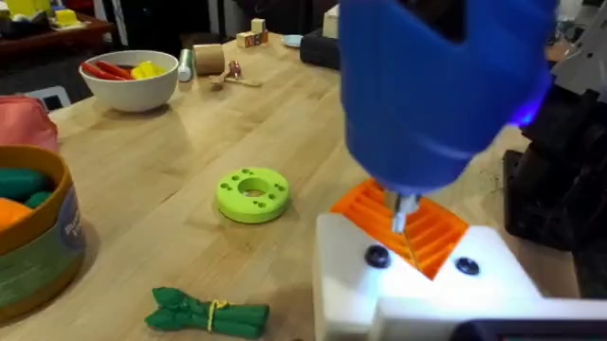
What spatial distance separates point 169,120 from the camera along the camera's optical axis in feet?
1.892

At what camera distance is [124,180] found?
44.5 centimetres

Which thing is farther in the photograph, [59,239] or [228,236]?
[228,236]

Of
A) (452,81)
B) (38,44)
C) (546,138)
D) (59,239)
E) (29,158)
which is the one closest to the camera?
(452,81)

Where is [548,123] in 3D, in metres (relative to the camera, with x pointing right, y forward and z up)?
(0.265, 0.369, 0.054)

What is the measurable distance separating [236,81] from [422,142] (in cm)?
67.3

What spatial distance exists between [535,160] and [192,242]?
41.7 cm

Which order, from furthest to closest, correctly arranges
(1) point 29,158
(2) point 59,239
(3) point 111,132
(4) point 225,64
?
(4) point 225,64
(3) point 111,132
(1) point 29,158
(2) point 59,239

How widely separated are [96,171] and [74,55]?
1274mm

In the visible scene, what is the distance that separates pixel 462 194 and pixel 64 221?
0.447 m

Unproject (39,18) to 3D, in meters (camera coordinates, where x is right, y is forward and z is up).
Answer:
(-0.944, 1.246, 0.562)

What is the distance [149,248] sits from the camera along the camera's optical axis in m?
0.357

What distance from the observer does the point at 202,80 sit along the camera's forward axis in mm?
730

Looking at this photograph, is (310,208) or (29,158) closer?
(29,158)

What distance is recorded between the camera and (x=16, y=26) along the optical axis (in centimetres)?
120.2

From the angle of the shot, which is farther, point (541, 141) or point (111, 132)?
point (111, 132)

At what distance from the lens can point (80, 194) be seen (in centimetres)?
41.9

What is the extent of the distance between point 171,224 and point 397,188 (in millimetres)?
328

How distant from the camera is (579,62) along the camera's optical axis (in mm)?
340

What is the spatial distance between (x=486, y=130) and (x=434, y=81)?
0.021 meters

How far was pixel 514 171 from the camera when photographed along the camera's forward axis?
18.63 inches

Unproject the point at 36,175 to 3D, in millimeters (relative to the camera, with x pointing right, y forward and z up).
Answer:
(-248, 324, -2)

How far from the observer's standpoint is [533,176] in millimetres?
429
